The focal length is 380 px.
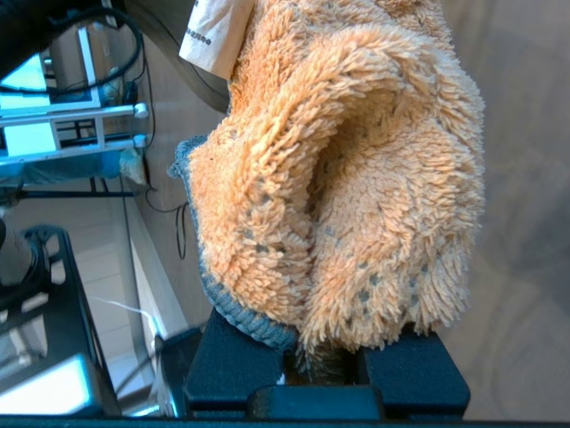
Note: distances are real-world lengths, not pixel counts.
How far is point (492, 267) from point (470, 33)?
176 mm

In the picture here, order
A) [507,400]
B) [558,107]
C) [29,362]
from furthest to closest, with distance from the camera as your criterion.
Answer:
[29,362], [507,400], [558,107]

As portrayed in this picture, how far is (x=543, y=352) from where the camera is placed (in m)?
0.279

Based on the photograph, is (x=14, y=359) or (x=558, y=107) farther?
(x=14, y=359)

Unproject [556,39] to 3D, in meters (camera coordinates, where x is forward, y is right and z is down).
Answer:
(0.236, 0.166, -0.106)

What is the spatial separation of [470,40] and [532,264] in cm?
16.7

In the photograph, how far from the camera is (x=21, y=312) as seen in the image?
436 mm

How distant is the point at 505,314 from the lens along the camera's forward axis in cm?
29.8

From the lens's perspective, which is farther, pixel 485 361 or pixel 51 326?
pixel 51 326

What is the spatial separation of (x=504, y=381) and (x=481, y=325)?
0.046 metres

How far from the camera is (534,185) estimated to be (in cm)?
26.3

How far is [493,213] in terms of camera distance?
29.3 centimetres

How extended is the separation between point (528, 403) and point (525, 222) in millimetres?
143

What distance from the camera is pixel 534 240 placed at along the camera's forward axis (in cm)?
27.0

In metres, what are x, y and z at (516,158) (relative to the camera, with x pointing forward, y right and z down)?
(0.270, 0.162, -0.039)

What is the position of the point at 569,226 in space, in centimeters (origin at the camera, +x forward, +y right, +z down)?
(25.0, 18.4, 0.8)

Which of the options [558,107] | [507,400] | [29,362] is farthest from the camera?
[29,362]

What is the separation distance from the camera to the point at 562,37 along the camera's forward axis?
23.3 cm

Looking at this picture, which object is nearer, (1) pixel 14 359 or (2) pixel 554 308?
(2) pixel 554 308

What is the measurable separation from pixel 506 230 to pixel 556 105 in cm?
9.1

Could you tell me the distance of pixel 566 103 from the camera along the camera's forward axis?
0.238m

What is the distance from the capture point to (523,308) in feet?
0.935

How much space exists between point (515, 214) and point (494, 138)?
5.7 cm
